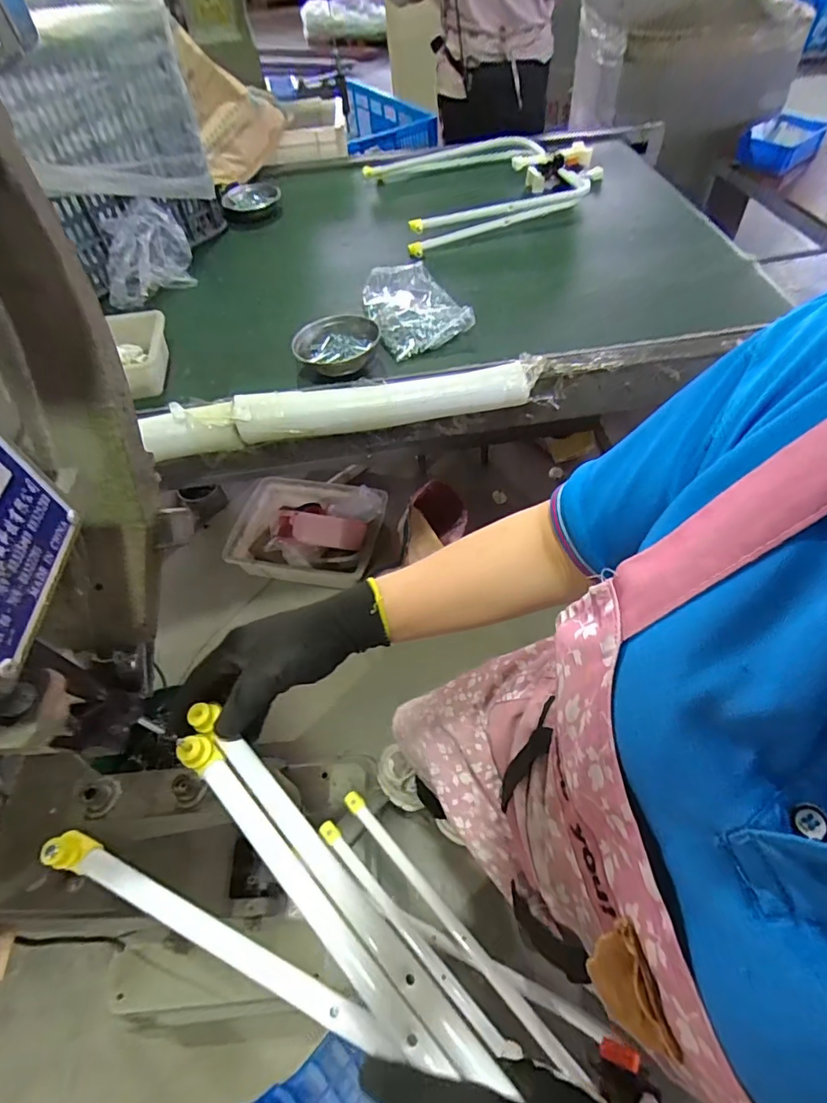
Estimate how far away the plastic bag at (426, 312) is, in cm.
100.5
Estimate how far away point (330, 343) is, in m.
0.89
